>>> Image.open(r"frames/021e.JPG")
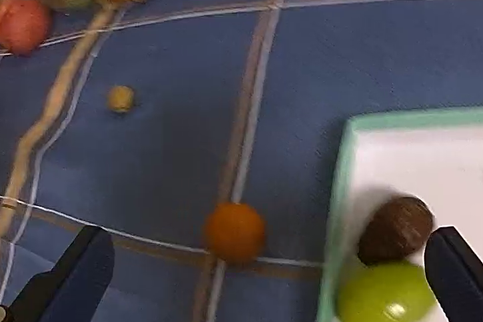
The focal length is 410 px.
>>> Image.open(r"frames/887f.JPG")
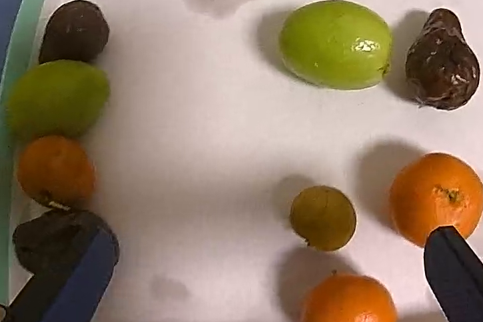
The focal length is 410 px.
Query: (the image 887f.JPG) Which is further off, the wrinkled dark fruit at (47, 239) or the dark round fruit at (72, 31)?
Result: the dark round fruit
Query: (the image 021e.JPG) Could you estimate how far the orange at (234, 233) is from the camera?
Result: About 22.4 cm.
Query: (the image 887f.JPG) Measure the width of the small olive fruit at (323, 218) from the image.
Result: About 2.7 cm.
